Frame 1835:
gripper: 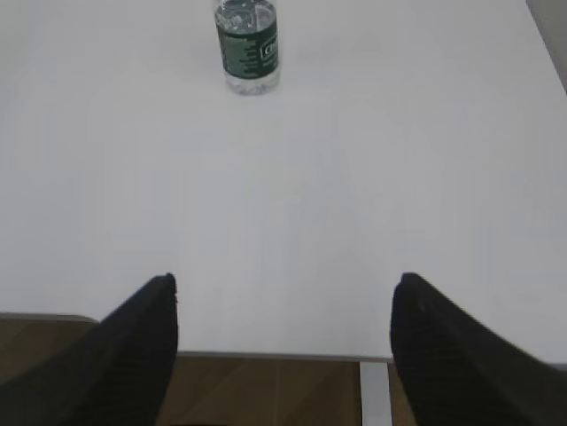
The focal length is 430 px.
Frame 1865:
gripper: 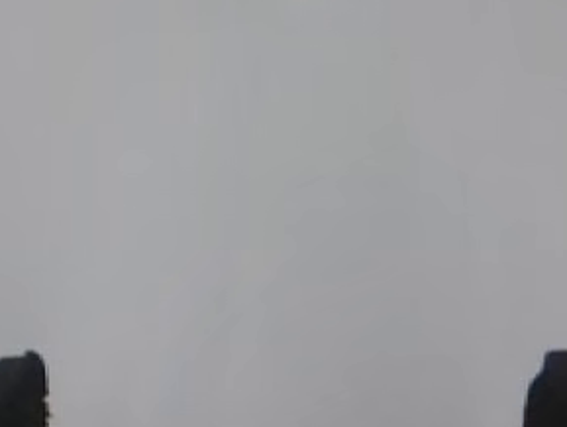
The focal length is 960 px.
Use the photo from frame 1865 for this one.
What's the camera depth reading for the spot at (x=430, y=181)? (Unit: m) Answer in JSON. {"value_m": 0.418}
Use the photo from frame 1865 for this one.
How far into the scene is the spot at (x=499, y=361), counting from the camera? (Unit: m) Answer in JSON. {"value_m": 0.371}
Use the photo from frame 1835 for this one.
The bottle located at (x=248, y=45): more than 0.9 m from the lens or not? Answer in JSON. {"value": false}
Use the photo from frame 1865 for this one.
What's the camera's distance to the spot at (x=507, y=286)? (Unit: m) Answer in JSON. {"value_m": 0.390}
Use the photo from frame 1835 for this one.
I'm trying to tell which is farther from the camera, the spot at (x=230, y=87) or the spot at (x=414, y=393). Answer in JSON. {"value": "spot at (x=230, y=87)"}
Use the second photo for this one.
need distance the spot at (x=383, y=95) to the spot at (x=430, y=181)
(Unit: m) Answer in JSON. {"value_m": 0.052}
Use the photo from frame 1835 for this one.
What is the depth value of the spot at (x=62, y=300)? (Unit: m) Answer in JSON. {"value_m": 0.353}
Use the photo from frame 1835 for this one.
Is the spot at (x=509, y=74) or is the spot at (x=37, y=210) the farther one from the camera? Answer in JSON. {"value": "spot at (x=509, y=74)"}
